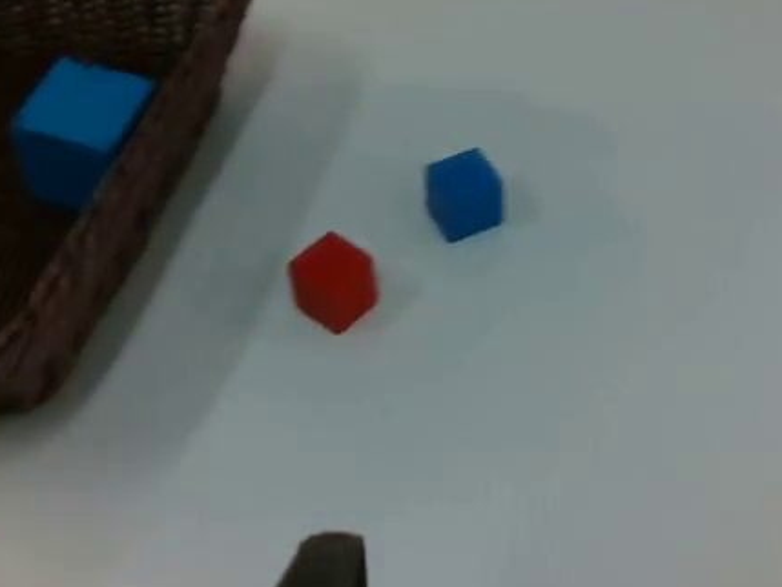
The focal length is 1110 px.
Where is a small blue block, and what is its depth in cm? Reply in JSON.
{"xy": [462, 190], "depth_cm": 51.9}
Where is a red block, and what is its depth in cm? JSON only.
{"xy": [330, 281], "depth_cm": 48.8}
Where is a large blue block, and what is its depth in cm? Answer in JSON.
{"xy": [79, 123], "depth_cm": 51.3}
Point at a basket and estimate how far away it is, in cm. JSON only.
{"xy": [168, 141], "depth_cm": 51.9}
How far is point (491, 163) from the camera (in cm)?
57.1
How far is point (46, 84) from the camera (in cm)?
53.0
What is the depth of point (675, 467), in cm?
44.6
